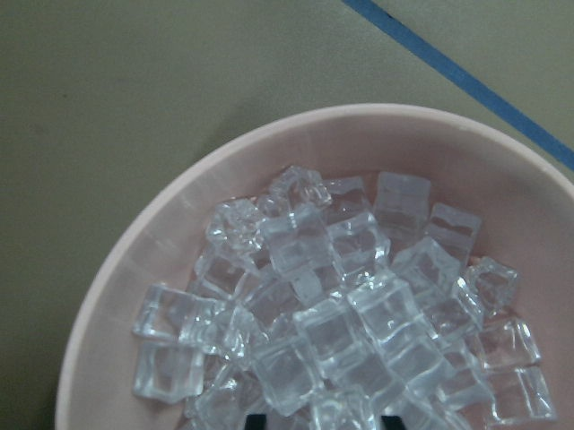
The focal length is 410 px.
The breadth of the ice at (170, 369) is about 2.7 centimeters.
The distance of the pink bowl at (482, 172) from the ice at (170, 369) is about 14.8 centimeters.
